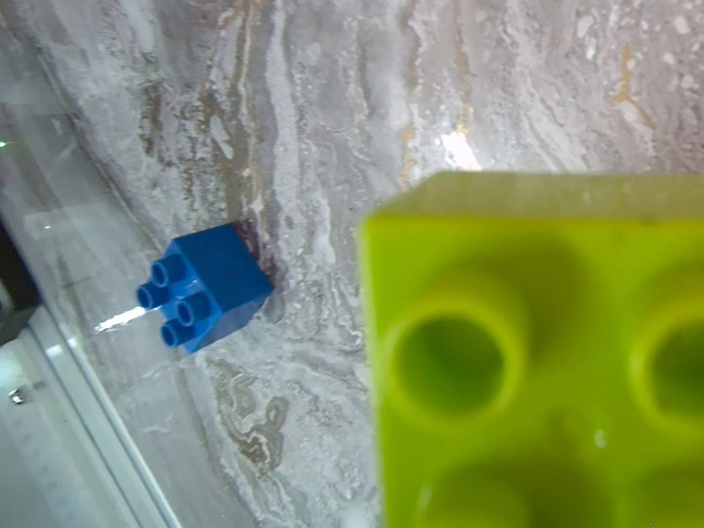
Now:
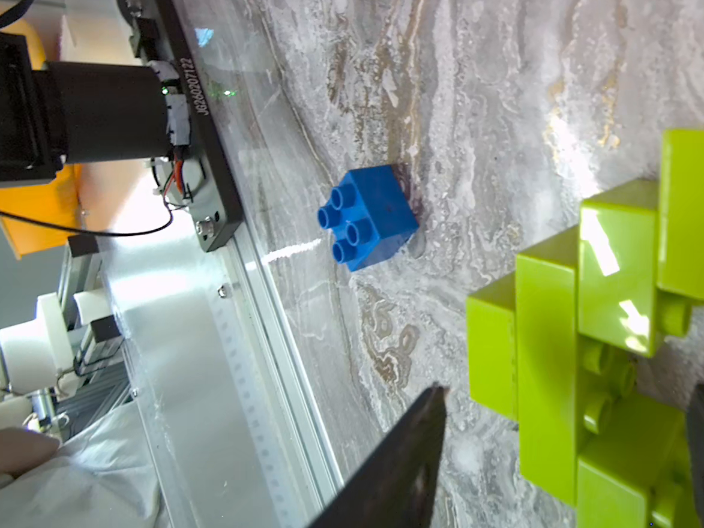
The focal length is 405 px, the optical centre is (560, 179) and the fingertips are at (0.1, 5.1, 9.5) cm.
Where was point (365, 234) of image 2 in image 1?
[201, 310]
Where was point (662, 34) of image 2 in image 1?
[503, 80]
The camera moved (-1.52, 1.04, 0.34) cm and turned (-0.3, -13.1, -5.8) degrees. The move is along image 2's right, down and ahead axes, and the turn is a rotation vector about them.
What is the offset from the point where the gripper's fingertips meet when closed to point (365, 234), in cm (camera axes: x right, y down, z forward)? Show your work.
In image 1: (201, 310)
Lens distortion: small
Without the rotation = (201, 310) rotated by (0.3, 13.1, 5.8) degrees = (332, 261)
Parallax in x = 332 - 365 = -33 px
Pixels from centre = 332 - 560 = -228 px
Depth = (focal length * move right - pixels from centre * move ahead) / parallax = (405 * (-1.52) - (-228) * 0.34) / (-33) = (-615.6 - (-77.52)) / (-33) = -538.08 / (-33) = 16.3 cm
Right of the camera = (x - centre x) * depth / focal length = (365 - 560) * 16.3 / 405 = -7.8 cm
Down from the camera = (y - centre y) * depth / focal length = (234 - 179) * 16.3 / 405 = 2.2 cm
From the fingertips = (right, down, depth) - fingertips = (-7.8, 2.2, 16.3) - (0.1, 5.1, 9.5) = (-7.9, -2.9, 6.8) cm
Would closing now pinch that exact spot? no
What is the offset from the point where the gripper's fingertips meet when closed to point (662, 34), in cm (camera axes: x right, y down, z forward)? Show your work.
In image 1: (503, 80)
Lens distortion: small
Without the rotation = (503, 80) rotated by (0.3, 13.1, 5.8) degrees = (606, 77)
Parallax in x = 606 - 662 = -56 px
Pixels from centre = 606 - 560 = 46 px
Depth = (focal length * move right - pixels from centre * move ahead) / parallax = (405 * (-1.52) - 46 * 0.34) / (-56) = (-615.6 - 15.64) / (-56) = -631.24 / (-56) = 11.3 cm
Right of the camera: about 2.9 cm
Down from the camera: about -3.8 cm
From the fingertips = (right, down, depth) - fingertips = (2.9, -3.8, 11.3) - (0.1, 5.1, 9.5) = (2.8, -8.9, 1.8) cm
Would closing now pinch that exact spot? no
